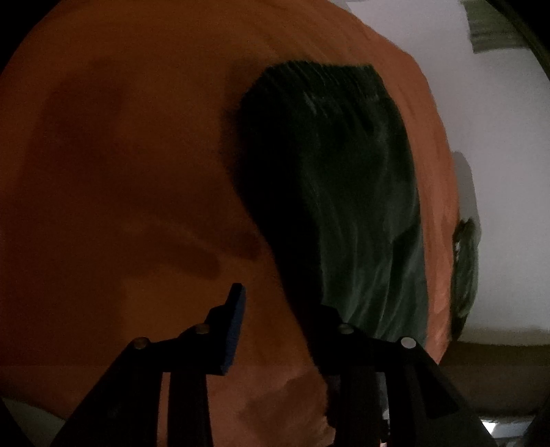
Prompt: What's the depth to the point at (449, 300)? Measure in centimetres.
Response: The point at (449, 300) lies at roughly 63.6 cm from the camera.

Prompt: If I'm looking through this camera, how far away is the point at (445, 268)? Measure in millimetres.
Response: The camera is separated from the point at (445, 268) by 565 mm.

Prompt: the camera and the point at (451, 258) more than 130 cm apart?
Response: no

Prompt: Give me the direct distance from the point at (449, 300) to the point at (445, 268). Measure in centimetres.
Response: The direct distance between the point at (449, 300) and the point at (445, 268) works out to 21.9 cm.

